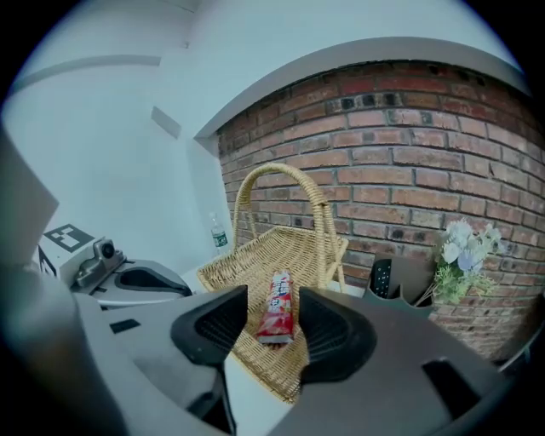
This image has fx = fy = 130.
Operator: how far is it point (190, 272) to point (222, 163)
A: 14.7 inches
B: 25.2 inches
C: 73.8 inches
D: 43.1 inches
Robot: B
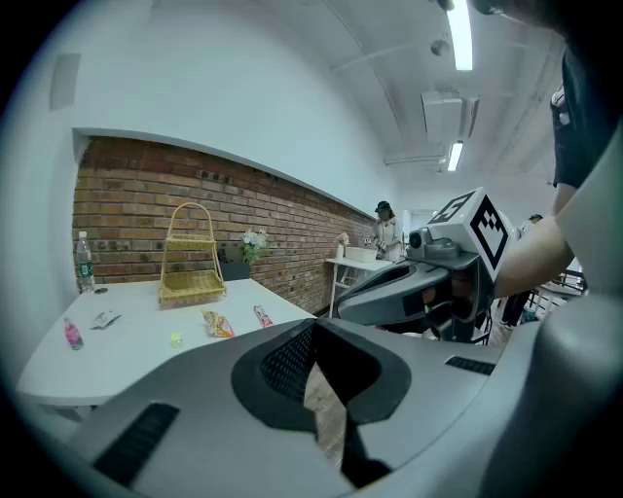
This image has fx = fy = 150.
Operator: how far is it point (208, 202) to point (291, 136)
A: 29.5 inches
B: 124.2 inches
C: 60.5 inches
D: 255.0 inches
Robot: A
